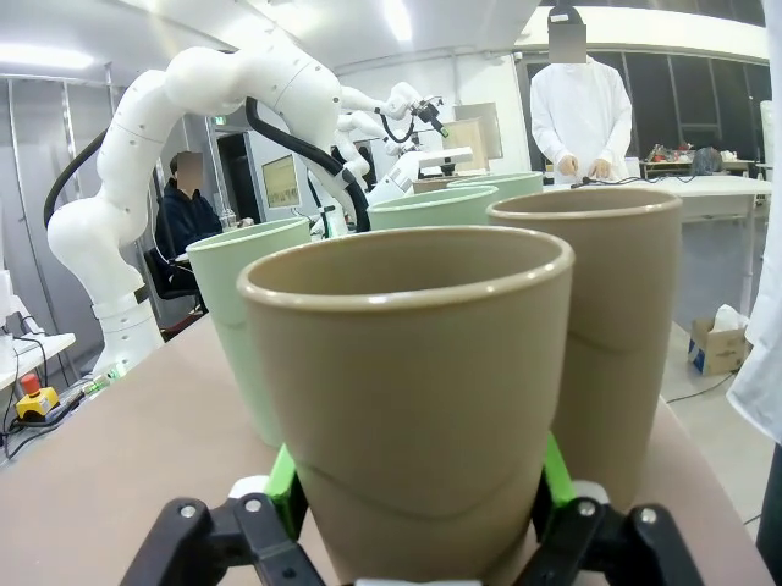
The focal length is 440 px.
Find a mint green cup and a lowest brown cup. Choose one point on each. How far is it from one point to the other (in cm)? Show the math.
Mint green cup: pixel (218, 256), depth ≈ 25.6 cm
Lowest brown cup: pixel (411, 344), depth ≈ 6.7 cm
Gap in the image plane ≈ 11.7 cm
Depth gap = 25.6 - 6.7 = 18.9 cm
Distance = √(gap in the image plane² + depth gap²) = √(11.7² + 18.9²) = 22.2 cm
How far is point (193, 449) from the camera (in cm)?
33.2
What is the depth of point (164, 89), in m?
0.581
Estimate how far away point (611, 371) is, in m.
0.156
